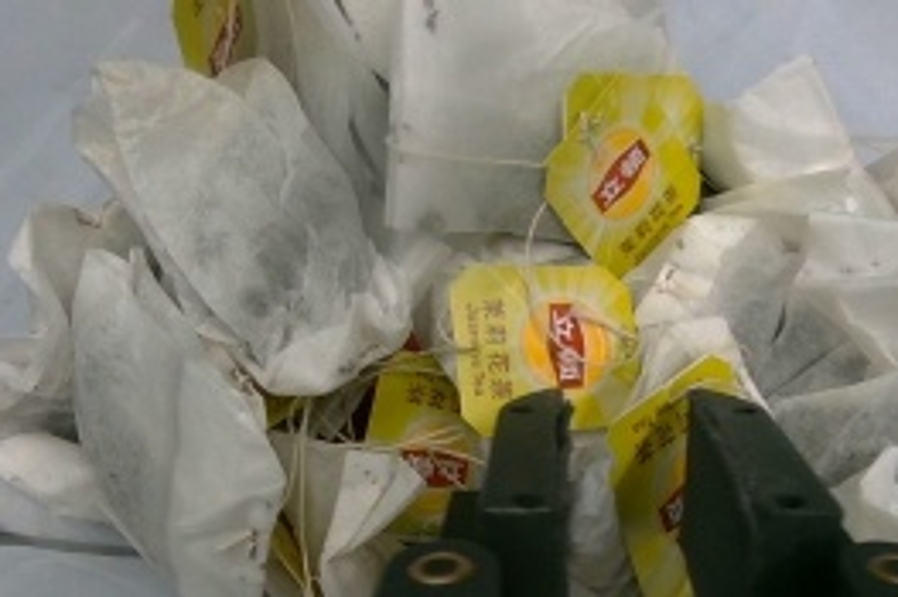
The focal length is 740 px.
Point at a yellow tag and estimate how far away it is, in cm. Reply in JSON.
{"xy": [541, 315], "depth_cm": 12.3}
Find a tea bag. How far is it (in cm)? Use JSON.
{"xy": [169, 421], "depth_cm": 10.8}
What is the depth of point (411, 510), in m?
0.115
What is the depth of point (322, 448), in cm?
11.3
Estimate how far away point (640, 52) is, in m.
0.129
